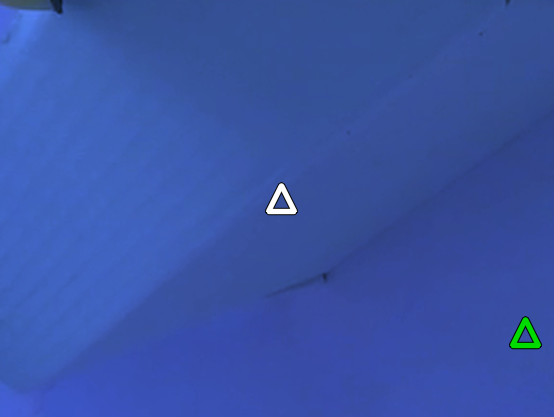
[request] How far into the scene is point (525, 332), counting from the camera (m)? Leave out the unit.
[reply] 0.191
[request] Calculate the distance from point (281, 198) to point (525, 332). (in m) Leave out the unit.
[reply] 0.099
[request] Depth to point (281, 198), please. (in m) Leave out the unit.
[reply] 0.122
